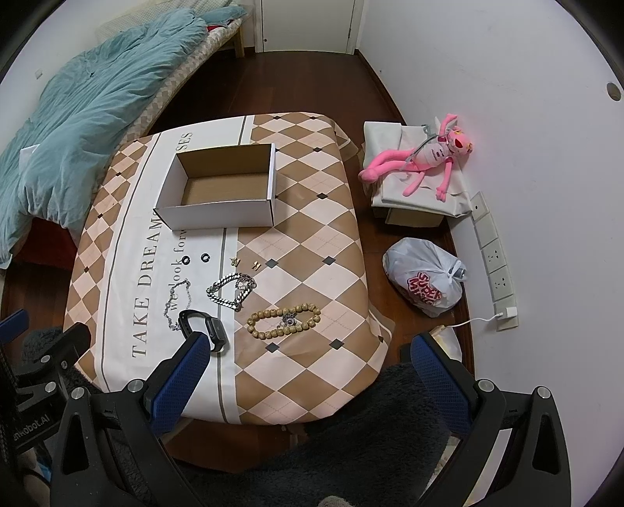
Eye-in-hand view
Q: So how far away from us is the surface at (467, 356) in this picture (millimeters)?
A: 661 mm
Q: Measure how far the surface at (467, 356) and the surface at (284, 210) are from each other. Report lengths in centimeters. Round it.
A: 76 cm
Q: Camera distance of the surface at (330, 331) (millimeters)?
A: 303 mm
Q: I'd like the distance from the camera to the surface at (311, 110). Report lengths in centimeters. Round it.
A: 117 cm
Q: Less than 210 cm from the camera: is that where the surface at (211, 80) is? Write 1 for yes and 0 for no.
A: 1
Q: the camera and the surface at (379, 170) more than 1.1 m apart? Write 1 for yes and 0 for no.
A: 0
